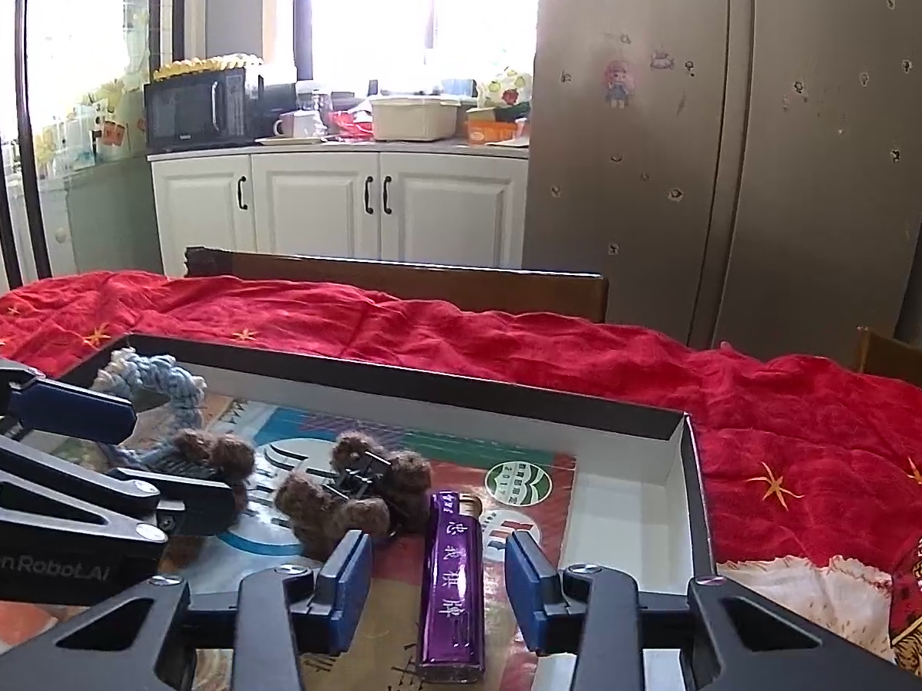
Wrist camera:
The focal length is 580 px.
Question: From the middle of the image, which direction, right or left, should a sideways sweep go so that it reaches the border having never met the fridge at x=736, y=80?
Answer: Left.

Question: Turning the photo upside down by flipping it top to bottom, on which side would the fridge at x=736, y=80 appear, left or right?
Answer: Right.

